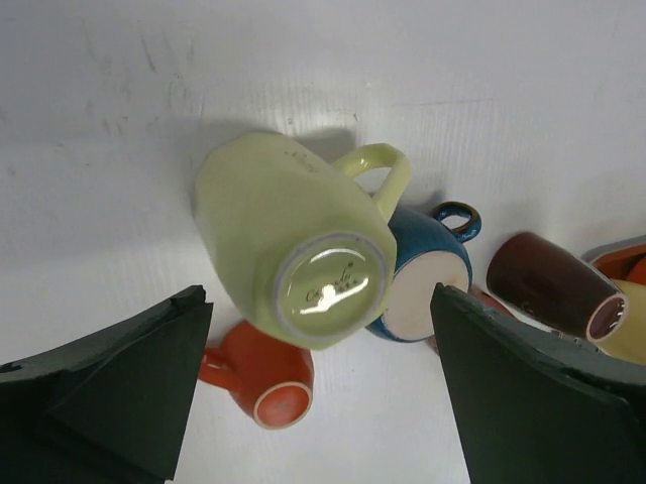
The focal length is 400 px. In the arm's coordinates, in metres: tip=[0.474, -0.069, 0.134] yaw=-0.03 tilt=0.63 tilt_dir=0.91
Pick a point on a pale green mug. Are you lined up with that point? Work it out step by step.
Pale green mug: pixel (293, 232)
Spot straight below the gripper: (319, 291)
Offset right in the image ~ -0.009 m
Offset up in the image ~ 0.024 m
Image right, in the arm's axes = (cos(yaw), sin(yaw)) = (cos(-0.03), sin(-0.03)) = (1.000, -0.030)
Image up, in the arm's axes = (-sin(yaw), cos(yaw)) = (0.030, 1.000)
Move = offset right * image right + offset up * image up = -0.009 * (1.000, -0.030) + 0.024 * (0.030, 1.000) = (-0.008, 0.024) m
New position = tip + move = (0.474, -0.069) + (-0.008, 0.024) = (0.466, -0.045) m
Length of the move = sqrt((-0.008)**2 + 0.024**2) = 0.025 m
Lined up (within 0.02 m)? 0.025 >= 0.02, so no
